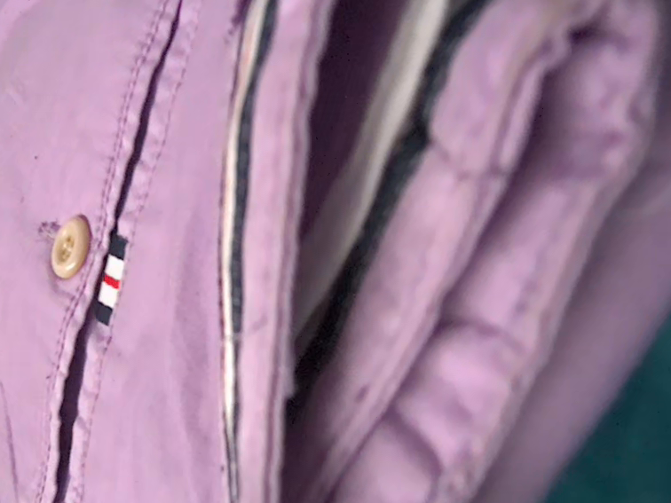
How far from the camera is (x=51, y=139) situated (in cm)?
18.9

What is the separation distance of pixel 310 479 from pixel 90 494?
0.102 m

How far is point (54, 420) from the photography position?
16.3cm

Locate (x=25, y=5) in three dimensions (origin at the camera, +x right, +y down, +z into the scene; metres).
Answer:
(-0.139, -0.101, 0.267)

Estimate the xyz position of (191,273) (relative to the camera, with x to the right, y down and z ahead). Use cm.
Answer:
(-3.4, 0.5, 13.6)

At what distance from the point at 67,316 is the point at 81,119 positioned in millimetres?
56

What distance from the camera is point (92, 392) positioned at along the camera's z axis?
154 millimetres

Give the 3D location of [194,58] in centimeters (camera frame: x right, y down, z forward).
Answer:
(-3.7, -4.5, 15.6)

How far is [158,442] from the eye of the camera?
5.24 inches

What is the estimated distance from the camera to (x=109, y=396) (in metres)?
0.149

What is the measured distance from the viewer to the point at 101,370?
0.153m

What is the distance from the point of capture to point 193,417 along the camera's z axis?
0.127 metres

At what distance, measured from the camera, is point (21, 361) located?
179 millimetres

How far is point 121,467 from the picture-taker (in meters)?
0.141
